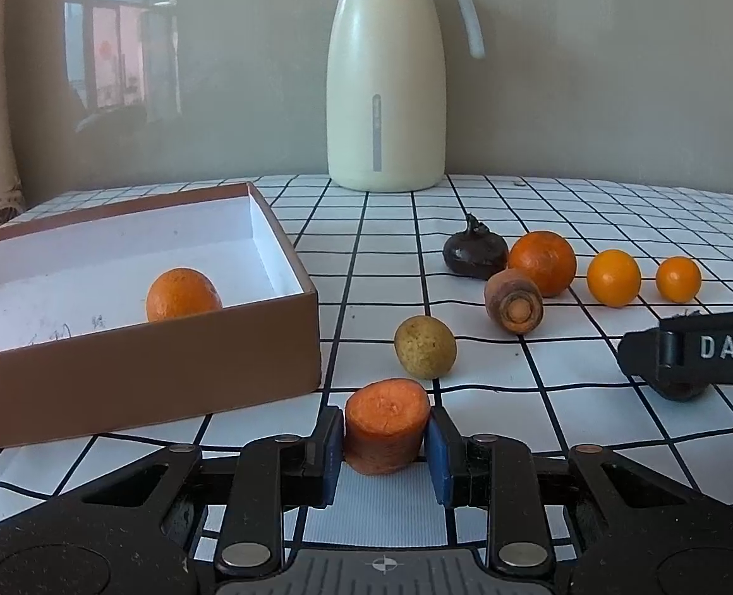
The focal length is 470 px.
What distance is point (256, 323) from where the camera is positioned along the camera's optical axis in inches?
6.88

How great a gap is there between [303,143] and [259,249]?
0.989 feet

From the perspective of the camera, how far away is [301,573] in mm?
57

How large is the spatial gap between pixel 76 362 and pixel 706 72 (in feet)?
2.55

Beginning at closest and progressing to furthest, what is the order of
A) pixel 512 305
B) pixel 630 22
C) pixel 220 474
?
pixel 220 474
pixel 512 305
pixel 630 22

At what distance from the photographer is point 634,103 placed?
532 mm

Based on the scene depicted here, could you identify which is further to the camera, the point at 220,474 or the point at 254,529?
the point at 220,474

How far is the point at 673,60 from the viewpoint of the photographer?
498 mm

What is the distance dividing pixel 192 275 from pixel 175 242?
0.496ft

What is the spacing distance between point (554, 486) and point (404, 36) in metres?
0.45

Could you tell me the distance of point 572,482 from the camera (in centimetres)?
8.5

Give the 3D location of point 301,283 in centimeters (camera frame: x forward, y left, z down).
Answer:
(19.6, 2.7, -0.6)

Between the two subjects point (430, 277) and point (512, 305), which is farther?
point (430, 277)

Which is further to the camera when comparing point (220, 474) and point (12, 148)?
point (12, 148)

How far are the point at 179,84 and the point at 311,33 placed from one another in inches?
7.50

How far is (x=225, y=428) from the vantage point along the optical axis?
0.586ft

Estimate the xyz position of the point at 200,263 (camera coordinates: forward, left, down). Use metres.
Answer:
(0.324, 0.119, -0.024)

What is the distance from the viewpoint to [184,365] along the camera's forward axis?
172 millimetres

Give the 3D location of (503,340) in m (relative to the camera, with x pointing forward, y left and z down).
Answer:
(0.232, -0.069, 0.022)

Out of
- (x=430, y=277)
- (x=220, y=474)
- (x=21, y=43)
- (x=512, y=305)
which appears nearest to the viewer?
(x=220, y=474)

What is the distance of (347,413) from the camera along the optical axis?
0.468ft

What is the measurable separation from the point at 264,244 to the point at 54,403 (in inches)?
7.23

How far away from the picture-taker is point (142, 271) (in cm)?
31.1
